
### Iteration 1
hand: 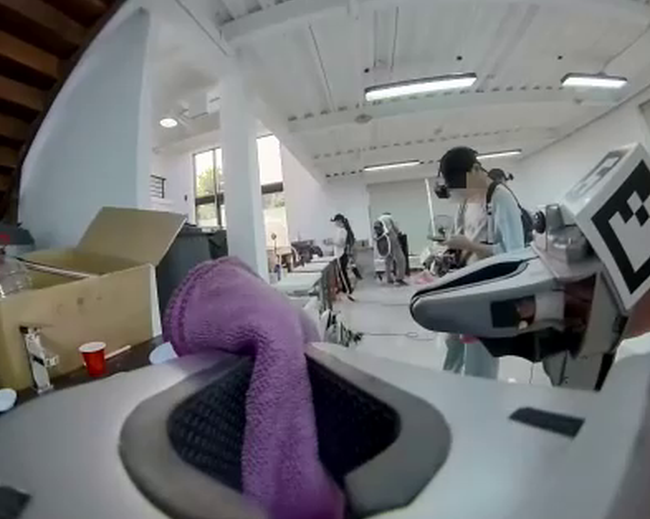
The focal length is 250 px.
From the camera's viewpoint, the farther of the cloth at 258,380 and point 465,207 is point 465,207.

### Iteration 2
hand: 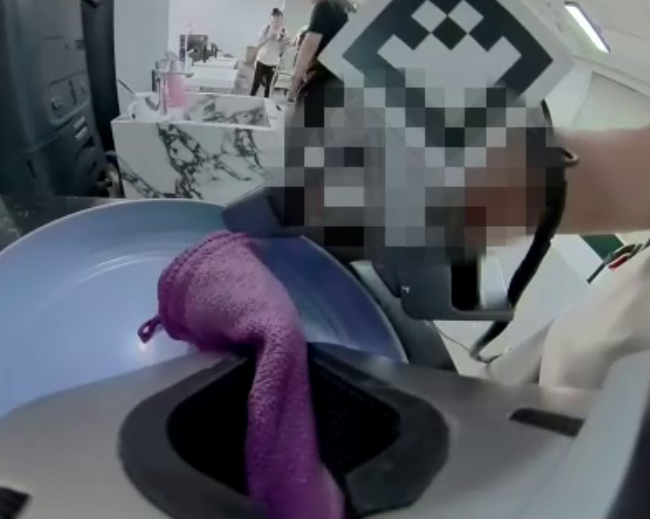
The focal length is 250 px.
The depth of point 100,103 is 2ft.

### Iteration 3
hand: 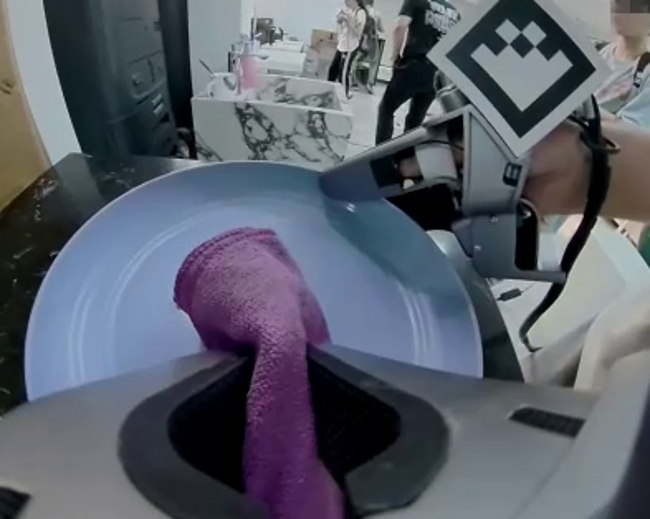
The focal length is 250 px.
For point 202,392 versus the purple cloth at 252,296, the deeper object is the purple cloth at 252,296.
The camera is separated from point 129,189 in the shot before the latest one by 2ft.
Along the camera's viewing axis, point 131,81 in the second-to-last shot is 2ft out.
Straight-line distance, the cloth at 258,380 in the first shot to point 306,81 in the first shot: 10ft.
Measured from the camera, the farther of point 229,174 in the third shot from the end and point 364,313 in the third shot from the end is point 364,313 in the third shot from the end.
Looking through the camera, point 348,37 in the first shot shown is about 6ft away.
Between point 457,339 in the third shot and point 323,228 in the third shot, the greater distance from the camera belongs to point 323,228 in the third shot.
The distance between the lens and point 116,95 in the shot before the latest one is 2ft.
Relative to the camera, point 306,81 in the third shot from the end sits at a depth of 8ft.
